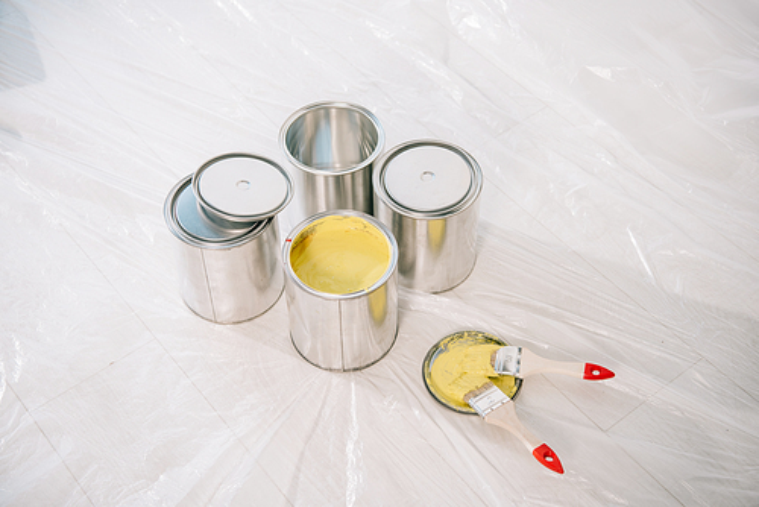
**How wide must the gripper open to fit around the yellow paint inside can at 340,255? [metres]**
roughly 0.15 m

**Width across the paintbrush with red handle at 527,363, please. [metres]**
roughly 0.04 m

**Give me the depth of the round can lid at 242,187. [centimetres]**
roughly 163 cm

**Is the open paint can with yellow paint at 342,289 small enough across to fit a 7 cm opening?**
no

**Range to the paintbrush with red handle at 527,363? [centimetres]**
roughly 160 cm

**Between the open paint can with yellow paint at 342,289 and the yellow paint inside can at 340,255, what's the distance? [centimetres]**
roughly 6 cm

